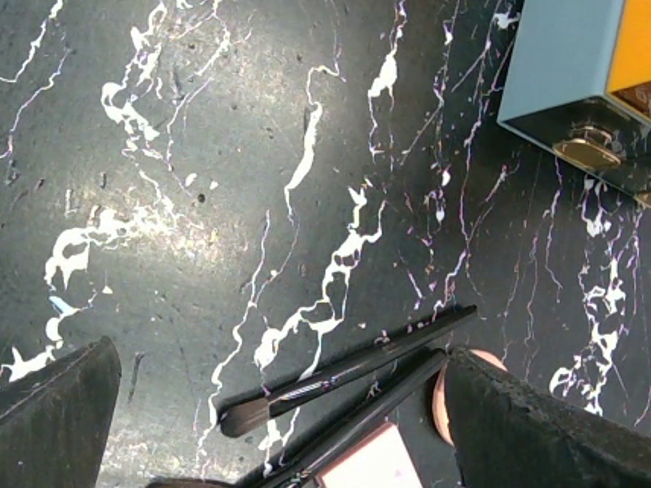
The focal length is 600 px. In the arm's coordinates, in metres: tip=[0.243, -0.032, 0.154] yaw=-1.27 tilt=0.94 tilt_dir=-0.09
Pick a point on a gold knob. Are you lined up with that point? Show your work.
Gold knob: at (587, 151)
Where the gripper would land if it went straight down: (142, 313)
Gap right in the image: about 0.245 m
Gap up in the image: about 0.088 m
Image right, in the arm's axes = (cos(yaw), sin(yaw)) = (cos(-1.27), sin(-1.27)) = (0.296, -0.955)
Image up, in the arm's axes = (-sin(yaw), cos(yaw)) = (0.955, 0.296)
Move = gap right * image right + gap up * image up = 0.245 * (0.296, -0.955) + 0.088 * (0.955, 0.296) = (0.157, -0.208) m
Goal = tip + move = (0.243, -0.032) + (0.157, -0.208) = (0.400, -0.240) m
Distance to move = sqrt(0.157^2 + (-0.208)^2) = 0.261 m
Lined up (within 0.02 m)? 0.261 >= 0.02, so no
